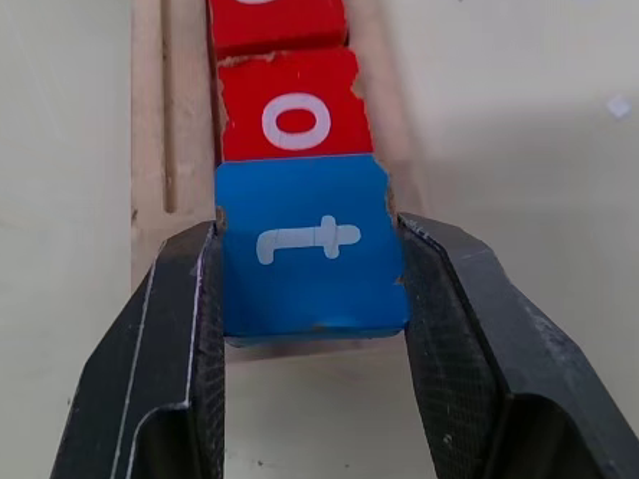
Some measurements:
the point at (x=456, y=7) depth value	135mm
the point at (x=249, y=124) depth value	113mm
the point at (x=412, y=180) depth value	118mm
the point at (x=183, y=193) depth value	114mm
